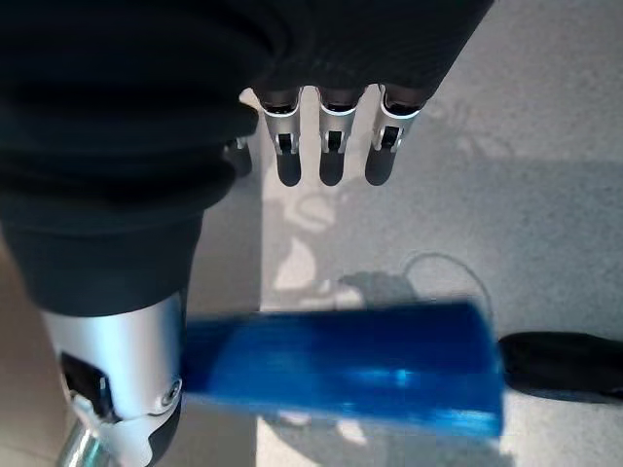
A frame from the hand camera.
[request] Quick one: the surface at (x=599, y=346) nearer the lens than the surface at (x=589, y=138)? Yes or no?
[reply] yes
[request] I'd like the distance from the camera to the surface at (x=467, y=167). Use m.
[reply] It's roughly 0.449 meters from the lens.
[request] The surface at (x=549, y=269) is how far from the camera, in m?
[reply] I'd estimate 0.391 meters.
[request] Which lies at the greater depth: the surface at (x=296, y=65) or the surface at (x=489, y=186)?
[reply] The more distant is the surface at (x=489, y=186).
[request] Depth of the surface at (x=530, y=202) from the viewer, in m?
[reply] Close to 0.412 meters.
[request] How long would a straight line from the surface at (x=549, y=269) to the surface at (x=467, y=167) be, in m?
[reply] roughly 0.172 meters
